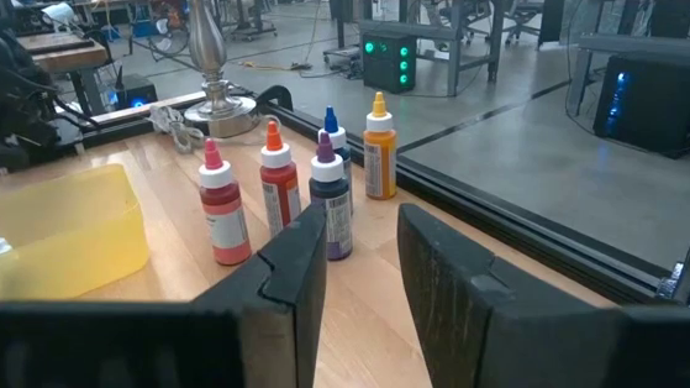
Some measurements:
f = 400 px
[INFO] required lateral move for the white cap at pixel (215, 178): Left.
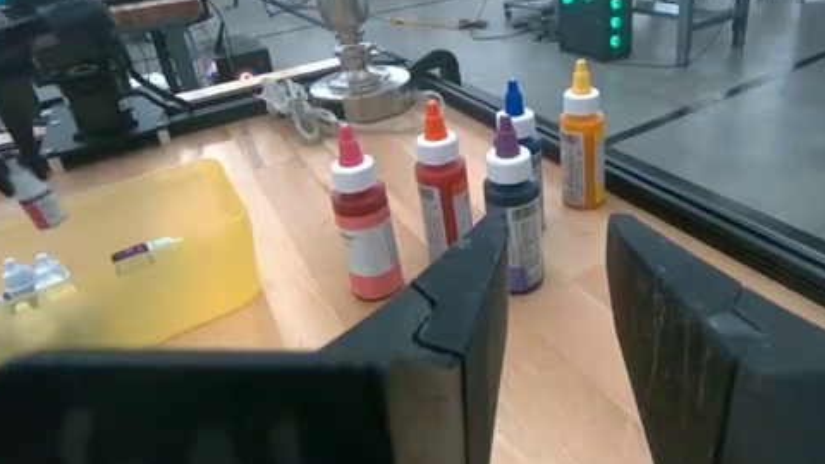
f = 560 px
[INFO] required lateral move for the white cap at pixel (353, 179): Left.
